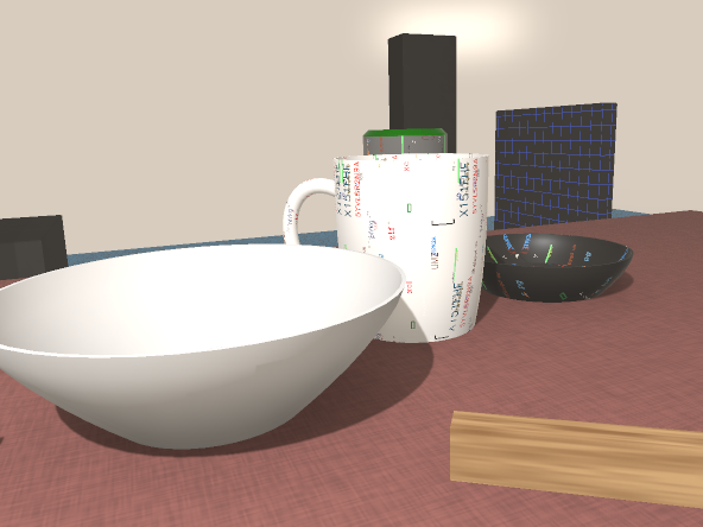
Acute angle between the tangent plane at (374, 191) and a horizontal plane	89°
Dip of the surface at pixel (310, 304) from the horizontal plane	49°
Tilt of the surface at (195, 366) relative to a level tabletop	67°
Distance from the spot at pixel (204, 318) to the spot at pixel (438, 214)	14.2 centimetres
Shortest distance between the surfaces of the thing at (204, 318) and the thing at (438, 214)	1.0 centimetres
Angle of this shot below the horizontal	13°
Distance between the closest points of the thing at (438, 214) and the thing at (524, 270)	2.1 centimetres
